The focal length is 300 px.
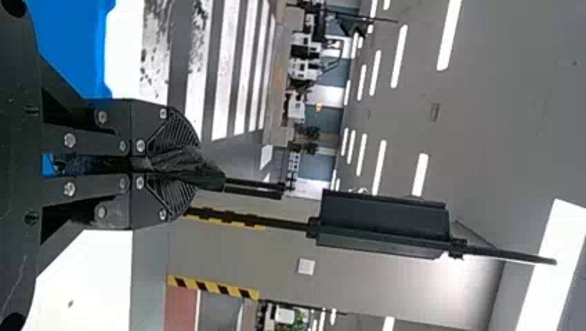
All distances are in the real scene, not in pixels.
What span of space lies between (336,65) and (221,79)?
903.9cm

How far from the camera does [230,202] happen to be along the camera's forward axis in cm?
264.1

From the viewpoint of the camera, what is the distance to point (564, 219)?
1.829 meters

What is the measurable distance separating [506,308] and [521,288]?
0.725 feet

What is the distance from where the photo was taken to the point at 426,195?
155.55 inches

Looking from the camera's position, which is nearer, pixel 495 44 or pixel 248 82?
pixel 495 44

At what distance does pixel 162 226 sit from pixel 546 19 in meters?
3.329

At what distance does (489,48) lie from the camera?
9.727ft

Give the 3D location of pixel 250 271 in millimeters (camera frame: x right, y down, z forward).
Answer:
(-346, 871, 2427)

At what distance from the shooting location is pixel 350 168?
984.0 centimetres

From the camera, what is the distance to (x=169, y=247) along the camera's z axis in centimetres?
243.8

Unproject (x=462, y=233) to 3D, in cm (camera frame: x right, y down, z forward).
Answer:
(154.8, 64.0, 272.4)

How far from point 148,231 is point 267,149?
17.571ft

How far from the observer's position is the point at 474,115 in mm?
3065

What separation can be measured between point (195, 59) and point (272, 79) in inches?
172.47

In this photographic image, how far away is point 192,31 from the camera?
232.0 centimetres

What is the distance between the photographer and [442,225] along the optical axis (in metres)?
1.620

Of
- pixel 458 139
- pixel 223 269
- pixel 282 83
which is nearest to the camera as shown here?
pixel 223 269

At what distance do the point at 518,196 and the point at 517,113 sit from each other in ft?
2.266

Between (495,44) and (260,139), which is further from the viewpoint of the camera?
(260,139)

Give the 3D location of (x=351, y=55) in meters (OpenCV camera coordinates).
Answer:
(2.218, -4.143, 11.354)

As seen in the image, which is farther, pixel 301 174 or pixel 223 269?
pixel 301 174

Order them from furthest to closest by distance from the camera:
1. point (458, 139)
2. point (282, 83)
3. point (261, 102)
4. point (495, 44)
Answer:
point (282, 83) > point (261, 102) > point (458, 139) > point (495, 44)
